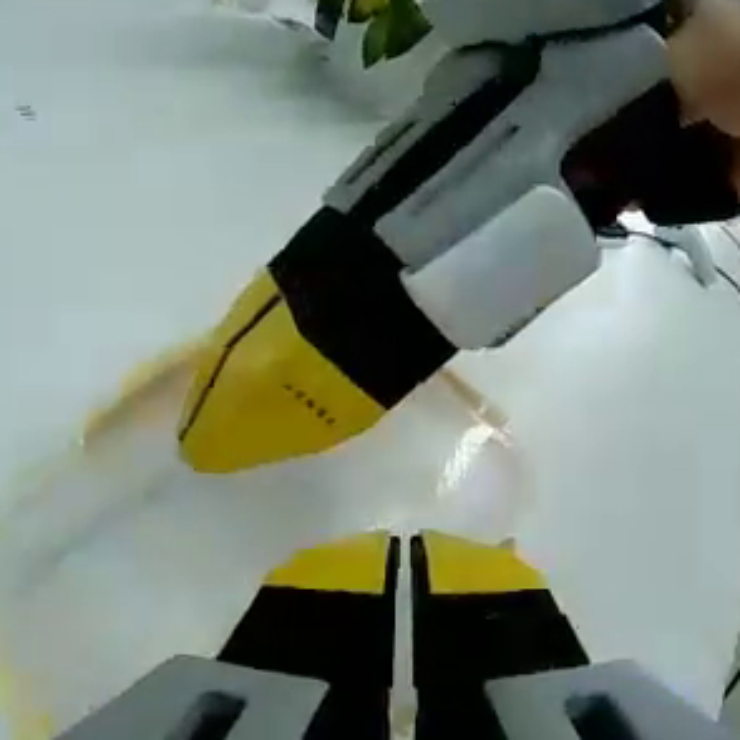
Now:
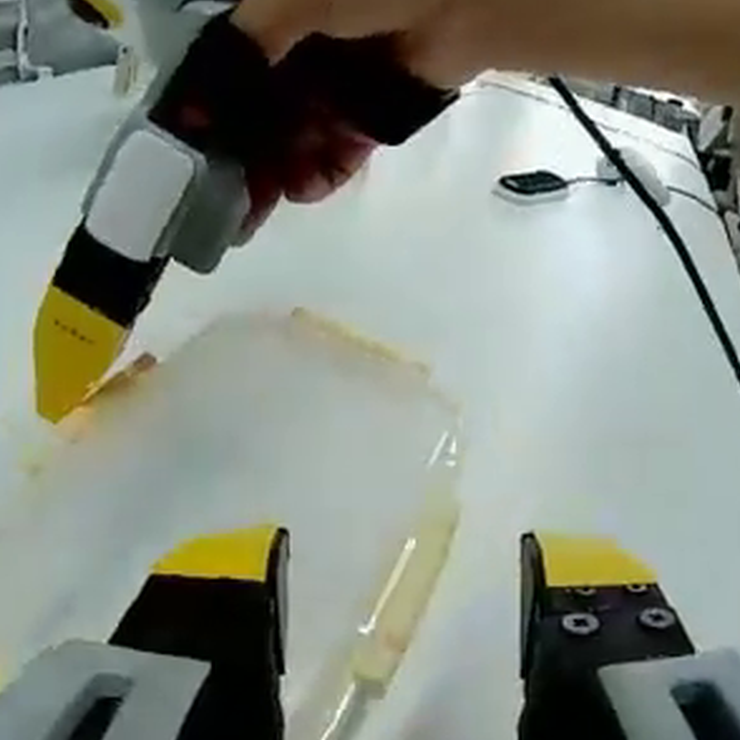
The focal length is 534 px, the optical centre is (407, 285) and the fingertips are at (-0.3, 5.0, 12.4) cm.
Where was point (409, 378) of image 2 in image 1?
[482, 424]
